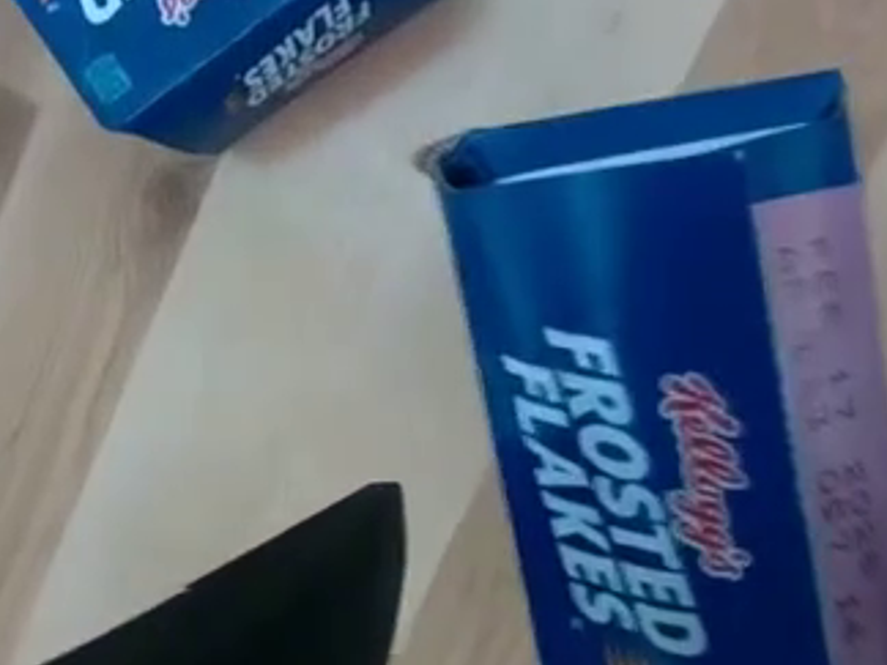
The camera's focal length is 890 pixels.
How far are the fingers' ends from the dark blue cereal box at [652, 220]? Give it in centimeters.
4.6 centimeters.

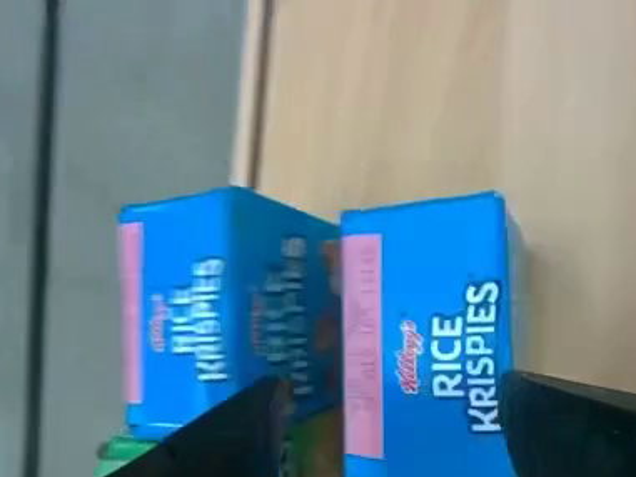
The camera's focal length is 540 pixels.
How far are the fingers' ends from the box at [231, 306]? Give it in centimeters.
6.3 centimeters.

